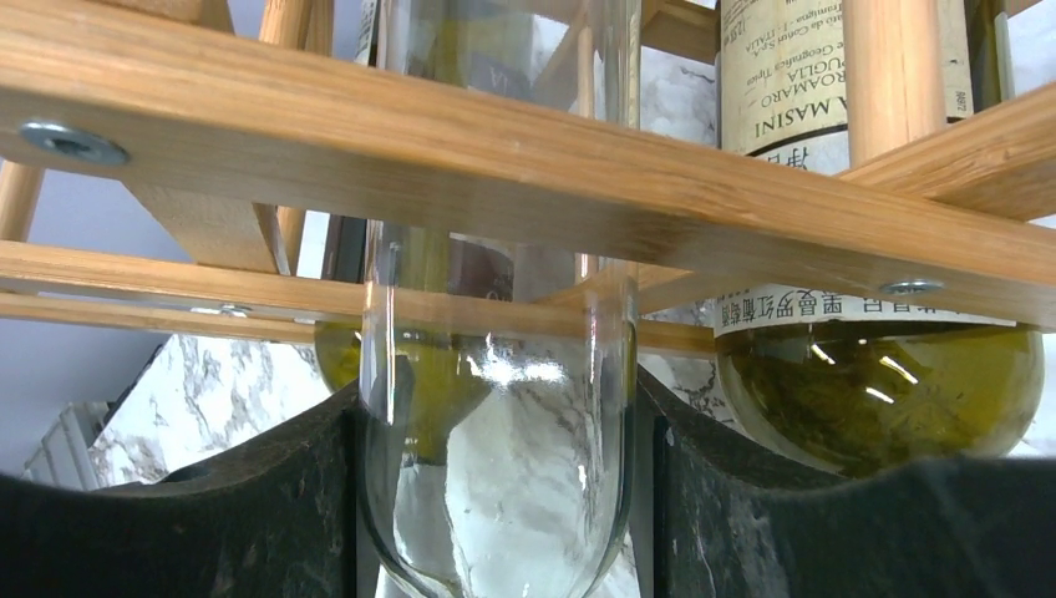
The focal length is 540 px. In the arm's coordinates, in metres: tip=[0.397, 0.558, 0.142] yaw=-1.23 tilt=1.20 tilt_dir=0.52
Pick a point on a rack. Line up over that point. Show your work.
Rack: pixel (254, 125)
Going straight down, the gripper lands at: (512, 371)
Offset right in the image: about 0.029 m, ignoring height (the point only appears left of the landing spot because of the viewpoint)
Offset up in the image: about 0.004 m
Image right, in the arm's axes = (cos(yaw), sin(yaw)) = (cos(-1.23), sin(-1.23)) = (0.334, -0.942)
Image up, in the arm's axes = (-sin(yaw), cos(yaw)) = (0.942, 0.334)
Move = offset right * image right + offset up * image up = 0.029 * (0.334, -0.942) + 0.004 * (0.942, 0.334) = (0.013, -0.026) m
Target = tip + move = (0.397, 0.558) + (0.013, -0.026) = (0.410, 0.532) m
Distance to move = sqrt(0.013^2 + (-0.026)^2) = 0.029 m
Lined up already (within 0.02 m)? 0.029 >= 0.02, so no
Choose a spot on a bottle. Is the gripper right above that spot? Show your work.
Bottle: pixel (871, 383)
Going straight down, the gripper lands at: (512, 371)
Offset right in the image: about 0.086 m
Offset up in the image: about -0.008 m
Image right, in the arm's axes = (cos(yaw), sin(yaw)) = (cos(-1.23), sin(-1.23)) = (0.334, -0.942)
Image up, in the arm's axes = (-sin(yaw), cos(yaw)) = (0.942, 0.334)
Move = offset right * image right + offset up * image up = 0.086 * (0.334, -0.942) + (-0.008) * (0.942, 0.334) = (0.021, -0.084) m
Target = tip + move = (0.397, 0.558) + (0.021, -0.084) = (0.418, 0.474) m
Distance to move = sqrt(0.021^2 + (-0.084)^2) = 0.087 m
Lined up (within 0.02 m)? 0.087 >= 0.02, so no
